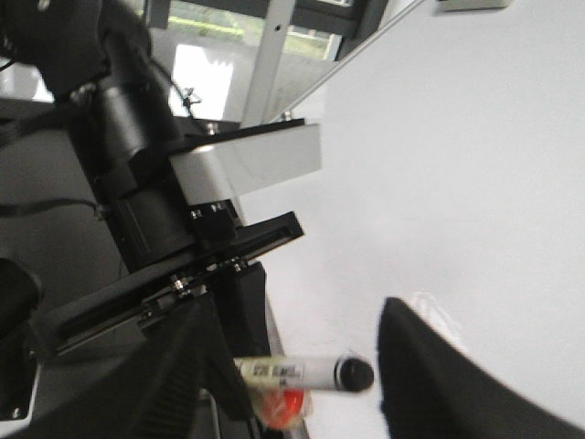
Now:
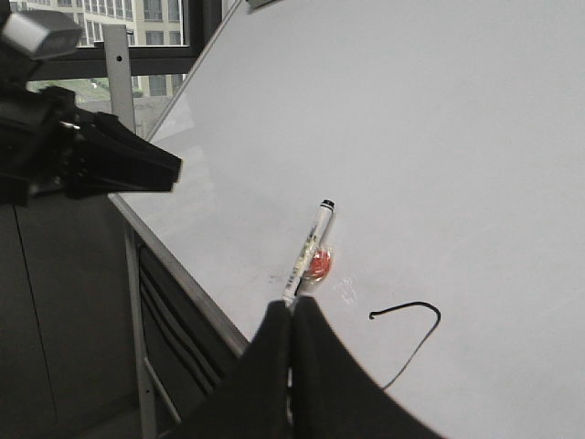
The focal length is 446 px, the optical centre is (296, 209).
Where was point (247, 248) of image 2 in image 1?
[335, 300]
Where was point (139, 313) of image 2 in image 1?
hidden
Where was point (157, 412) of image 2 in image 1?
hidden
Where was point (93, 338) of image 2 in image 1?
hidden
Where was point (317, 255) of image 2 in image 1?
hidden
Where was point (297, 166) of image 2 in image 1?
[425, 235]
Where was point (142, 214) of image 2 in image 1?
[243, 197]
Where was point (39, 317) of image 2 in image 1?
hidden
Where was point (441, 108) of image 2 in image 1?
out of view
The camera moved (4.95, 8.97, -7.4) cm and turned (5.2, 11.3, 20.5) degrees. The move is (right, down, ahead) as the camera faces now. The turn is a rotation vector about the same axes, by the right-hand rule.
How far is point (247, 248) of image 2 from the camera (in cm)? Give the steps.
In image 1: (335, 300)
Lens distortion: small
Without the rotation = (335, 300) rotated by (-5.2, -11.3, -20.5) degrees = (286, 338)
Parallax in y = 338 - 248 = 90 px
Pixels from centre = 338 - 209 = 129 px
Depth = (focal length * move down - pixels from centre * move ahead) / parallax = (446 * 8.97 - 129 * (-7.4)) / 90 = (4000.62 - (-954.6)) / 90 = 4955.22 / 90 = 55.1 cm
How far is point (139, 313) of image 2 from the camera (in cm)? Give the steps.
In image 1: hidden, so can't triangulate
Estimated depth: about 98.5 cm
